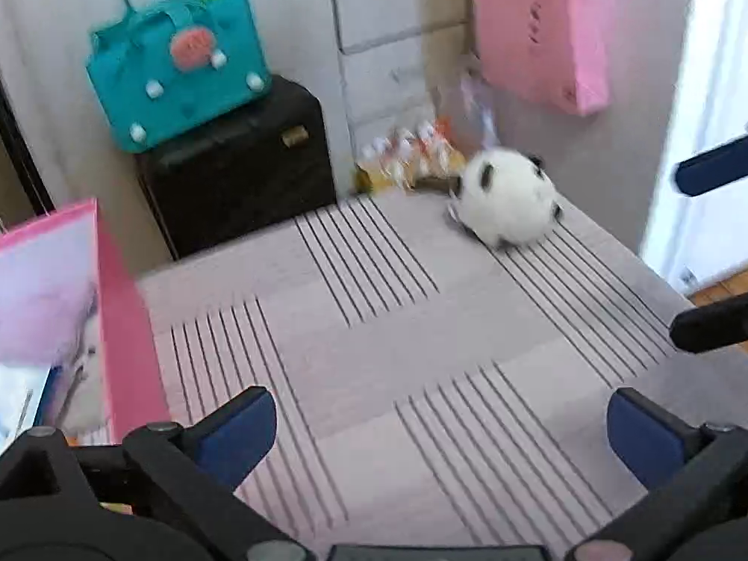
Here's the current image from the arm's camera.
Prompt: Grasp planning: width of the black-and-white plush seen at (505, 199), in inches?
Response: About 3.1 in

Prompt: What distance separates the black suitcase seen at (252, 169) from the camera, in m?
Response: About 0.915 m

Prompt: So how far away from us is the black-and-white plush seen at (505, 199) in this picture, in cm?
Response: About 39.4 cm

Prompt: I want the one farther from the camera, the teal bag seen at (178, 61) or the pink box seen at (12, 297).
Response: The teal bag

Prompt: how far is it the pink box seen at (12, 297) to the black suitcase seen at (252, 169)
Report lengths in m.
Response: About 0.631 m

